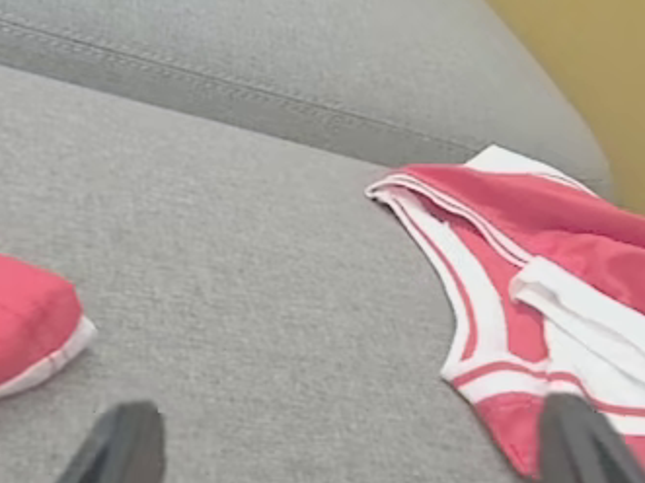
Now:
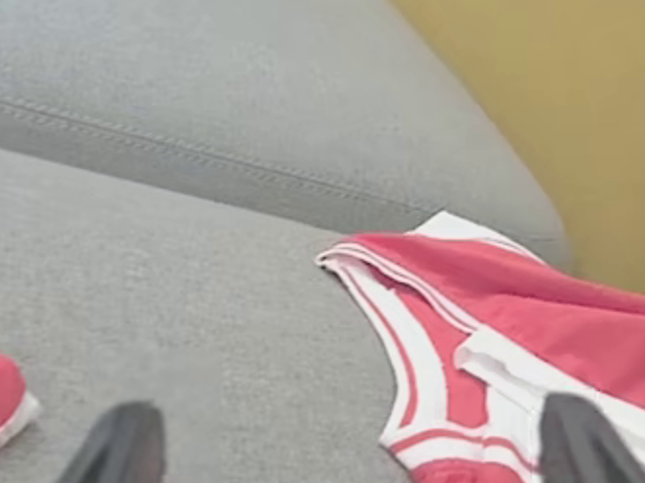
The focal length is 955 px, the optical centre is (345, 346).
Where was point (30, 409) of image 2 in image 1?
[86, 334]
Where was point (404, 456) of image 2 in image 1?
[466, 390]
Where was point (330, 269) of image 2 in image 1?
[381, 201]
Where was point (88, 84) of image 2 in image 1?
[125, 13]
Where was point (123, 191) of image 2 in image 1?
[167, 119]
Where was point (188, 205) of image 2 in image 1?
[233, 134]
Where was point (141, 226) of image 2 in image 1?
[188, 154]
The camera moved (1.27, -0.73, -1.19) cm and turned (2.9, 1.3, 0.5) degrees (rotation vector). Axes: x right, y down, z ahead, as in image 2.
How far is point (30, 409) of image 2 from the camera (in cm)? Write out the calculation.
Match in image 1: (86, 334)
Lens distortion: small
Corrected for the turn = (86, 334) rotated by (-2.9, -1.3, -0.5) degrees = (63, 385)
Parallax in x = 63 - 30 = 33 px
Pixels from centre = 63 - 345 = -282 px
Depth = (focal length * move right - pixels from centre * move ahead) / parallax = (955 * 1.27 - (-282) * (-1.19)) / 33 = (1212.85 - 335.58) / 33 = 877.27 / 33 = 26.6 cm
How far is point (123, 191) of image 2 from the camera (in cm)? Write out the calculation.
Match in image 1: (167, 119)
Lens distortion: small
Corrected for the turn = (167, 119) rotated by (-2.9, -1.3, -0.5) degrees = (145, 170)
Parallax in x = 145 - 123 = 22 px
Pixels from centre = 145 - 345 = -200 px
Depth = (focal length * move right - pixels from centre * move ahead) / parallax = (955 * 1.27 - (-200) * (-1.19)) / 22 = (1212.85 - 238) / 22 = 974.85 / 22 = 44.3 cm
